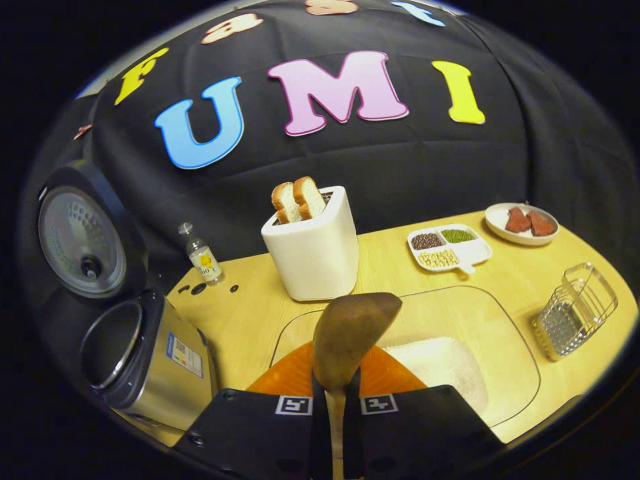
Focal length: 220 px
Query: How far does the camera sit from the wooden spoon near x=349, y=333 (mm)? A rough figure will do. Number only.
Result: 73
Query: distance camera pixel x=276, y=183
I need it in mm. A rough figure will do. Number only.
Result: 579
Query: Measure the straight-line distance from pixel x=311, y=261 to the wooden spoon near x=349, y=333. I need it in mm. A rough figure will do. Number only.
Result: 242
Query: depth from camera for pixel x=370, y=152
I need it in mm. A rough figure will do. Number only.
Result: 537
